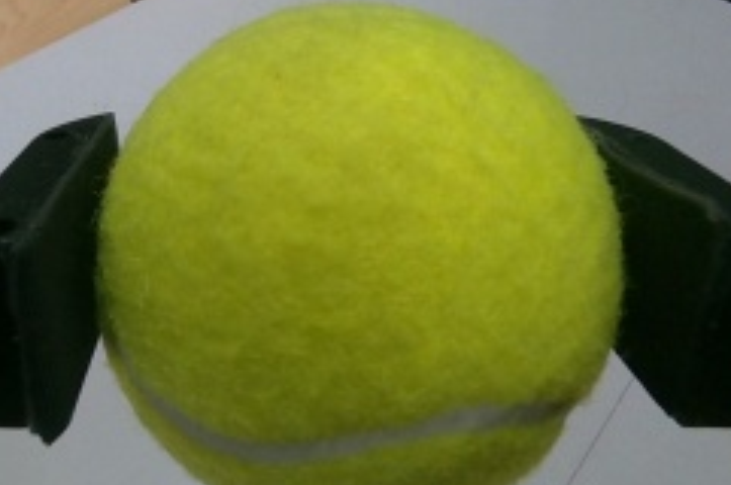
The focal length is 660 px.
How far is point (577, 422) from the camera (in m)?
0.237
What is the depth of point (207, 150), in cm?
7.6
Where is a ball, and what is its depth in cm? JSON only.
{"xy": [359, 265], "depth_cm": 7.0}
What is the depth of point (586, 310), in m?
0.079
